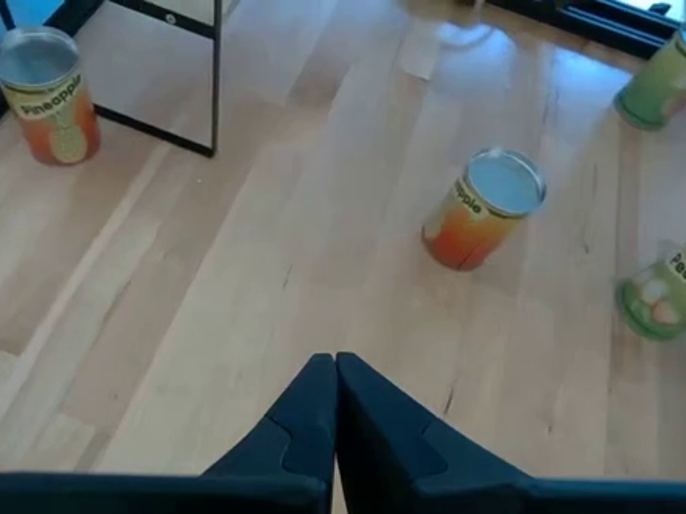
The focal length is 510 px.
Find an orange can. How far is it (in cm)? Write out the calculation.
Pixel: (494, 196)
Opposite edges: (432, 255), (527, 160)
Size in pixels = √((527 − 432)² + (255 − 160)²) = 134 px
Actual size ≈ 11.3 cm
Distance = focal length × actual size / size in pixels = 510 × 11.3 / 134 = 43.0 cm
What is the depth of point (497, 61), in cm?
62.6
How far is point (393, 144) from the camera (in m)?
0.54
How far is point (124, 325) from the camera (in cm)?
41.3
